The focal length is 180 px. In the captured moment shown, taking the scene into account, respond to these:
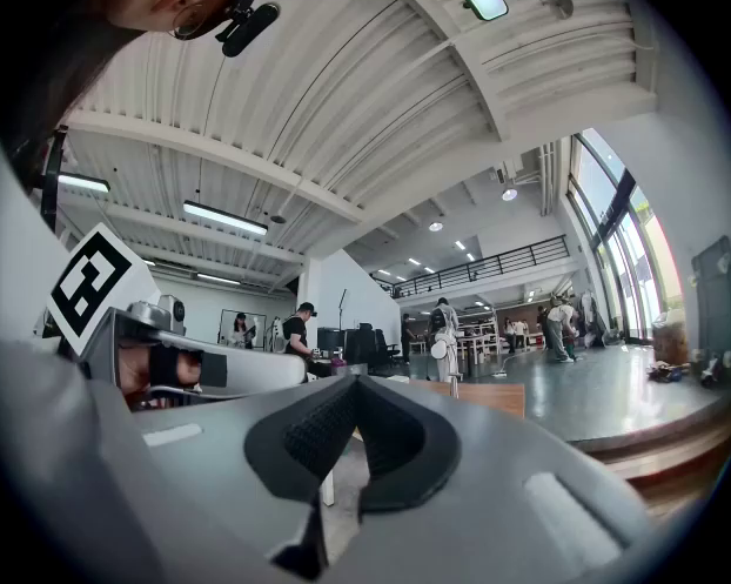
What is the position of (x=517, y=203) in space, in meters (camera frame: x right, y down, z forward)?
(5.782, -3.306, 5.084)

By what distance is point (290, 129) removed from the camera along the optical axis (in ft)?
3.920

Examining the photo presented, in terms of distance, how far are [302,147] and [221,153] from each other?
2.674 feet

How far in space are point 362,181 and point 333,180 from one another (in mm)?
352

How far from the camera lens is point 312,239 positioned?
3144 mm

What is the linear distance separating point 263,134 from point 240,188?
35.10 inches

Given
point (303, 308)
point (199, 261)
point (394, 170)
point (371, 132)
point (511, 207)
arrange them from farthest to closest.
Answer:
point (511, 207) → point (199, 261) → point (303, 308) → point (394, 170) → point (371, 132)

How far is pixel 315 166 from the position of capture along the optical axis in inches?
65.32

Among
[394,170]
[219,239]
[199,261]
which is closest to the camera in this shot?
[394,170]

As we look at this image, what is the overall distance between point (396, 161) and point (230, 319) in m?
4.735

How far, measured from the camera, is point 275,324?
2.024m

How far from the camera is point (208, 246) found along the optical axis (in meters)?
3.011

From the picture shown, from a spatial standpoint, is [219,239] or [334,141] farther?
[219,239]

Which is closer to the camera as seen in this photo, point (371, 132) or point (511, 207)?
point (371, 132)

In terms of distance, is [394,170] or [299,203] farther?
[299,203]

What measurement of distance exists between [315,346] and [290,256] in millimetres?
1905

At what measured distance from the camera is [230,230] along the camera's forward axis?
2.649 m

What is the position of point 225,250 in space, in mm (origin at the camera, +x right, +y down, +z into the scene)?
(-3122, -901, 3282)

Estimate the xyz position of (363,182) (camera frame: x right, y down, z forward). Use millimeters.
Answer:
(-20, -1327, 1948)

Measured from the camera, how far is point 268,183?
180.0 centimetres

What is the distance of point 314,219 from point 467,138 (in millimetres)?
2249

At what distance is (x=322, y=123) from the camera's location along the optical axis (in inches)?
46.77

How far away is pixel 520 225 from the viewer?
5154mm
